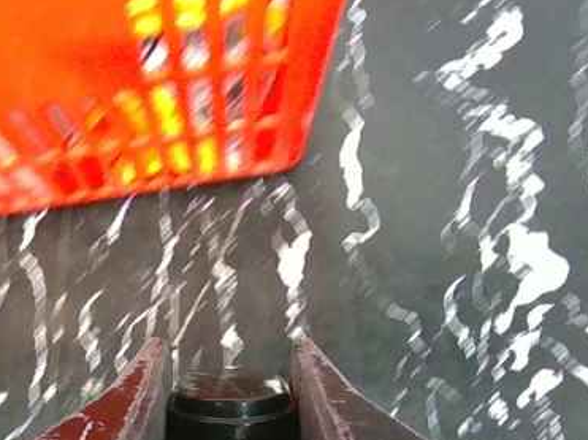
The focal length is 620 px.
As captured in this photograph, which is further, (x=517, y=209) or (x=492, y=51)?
(x=492, y=51)

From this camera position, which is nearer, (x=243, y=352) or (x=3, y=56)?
(x=3, y=56)

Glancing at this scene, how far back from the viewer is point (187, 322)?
0.318m

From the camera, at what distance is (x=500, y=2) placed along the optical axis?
15.87 inches

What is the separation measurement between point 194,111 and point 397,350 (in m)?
0.153

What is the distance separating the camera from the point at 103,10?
0.646 ft

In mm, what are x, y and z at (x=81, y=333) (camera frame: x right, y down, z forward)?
(-112, 59, 315)

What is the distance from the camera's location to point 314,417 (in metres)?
0.095

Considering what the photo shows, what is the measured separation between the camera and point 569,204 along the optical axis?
0.347 meters

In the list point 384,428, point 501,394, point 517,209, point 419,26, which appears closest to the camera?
point 384,428

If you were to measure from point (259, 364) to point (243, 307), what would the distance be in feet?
0.103

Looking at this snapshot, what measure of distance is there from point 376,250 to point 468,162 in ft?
0.245

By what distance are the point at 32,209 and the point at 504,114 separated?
0.274 m

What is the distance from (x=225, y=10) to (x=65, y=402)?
207 millimetres

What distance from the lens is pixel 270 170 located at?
340 mm

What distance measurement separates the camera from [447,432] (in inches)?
11.66

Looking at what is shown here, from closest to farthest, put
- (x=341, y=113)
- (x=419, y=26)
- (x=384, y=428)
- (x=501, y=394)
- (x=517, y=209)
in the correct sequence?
(x=384, y=428), (x=501, y=394), (x=517, y=209), (x=341, y=113), (x=419, y=26)

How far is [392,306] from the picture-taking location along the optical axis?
322mm

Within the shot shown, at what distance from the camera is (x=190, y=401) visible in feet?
0.329

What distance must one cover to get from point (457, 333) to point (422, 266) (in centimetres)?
3.9

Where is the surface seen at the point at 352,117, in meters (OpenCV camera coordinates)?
(0.033, -0.058, 0.369)

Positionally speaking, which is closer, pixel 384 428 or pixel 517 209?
pixel 384 428

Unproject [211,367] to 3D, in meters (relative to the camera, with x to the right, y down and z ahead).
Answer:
(-0.042, 0.075, 0.308)
